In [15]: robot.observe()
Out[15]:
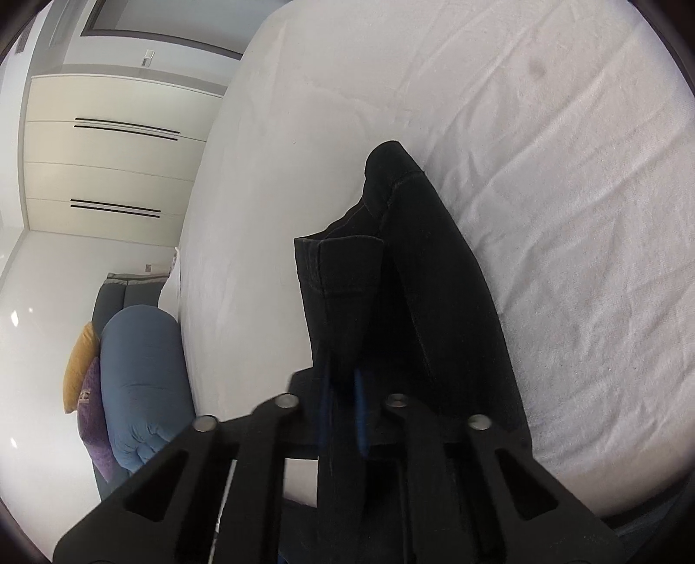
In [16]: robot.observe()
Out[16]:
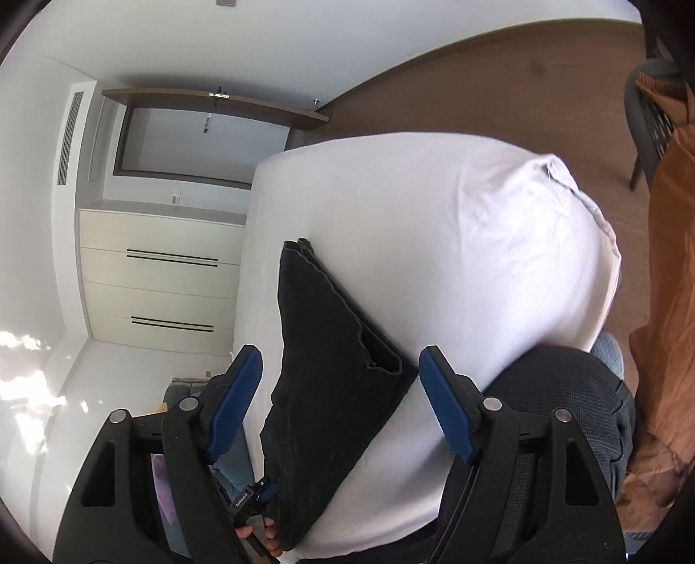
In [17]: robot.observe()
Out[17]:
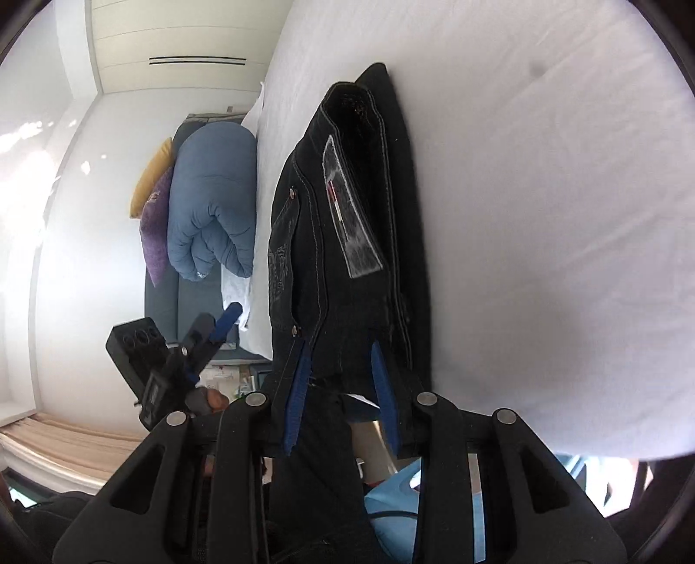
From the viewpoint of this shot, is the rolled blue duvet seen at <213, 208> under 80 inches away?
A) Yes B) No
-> A
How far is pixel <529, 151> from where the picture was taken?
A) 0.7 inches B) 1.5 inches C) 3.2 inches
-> C
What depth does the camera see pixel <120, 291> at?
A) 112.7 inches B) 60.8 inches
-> B
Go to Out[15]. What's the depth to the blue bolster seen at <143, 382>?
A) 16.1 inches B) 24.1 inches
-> B
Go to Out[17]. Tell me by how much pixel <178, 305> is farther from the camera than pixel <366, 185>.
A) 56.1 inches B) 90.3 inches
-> A
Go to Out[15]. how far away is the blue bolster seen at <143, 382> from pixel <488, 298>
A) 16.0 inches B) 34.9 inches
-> B
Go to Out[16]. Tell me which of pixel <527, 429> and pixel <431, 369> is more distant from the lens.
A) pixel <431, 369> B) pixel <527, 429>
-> A
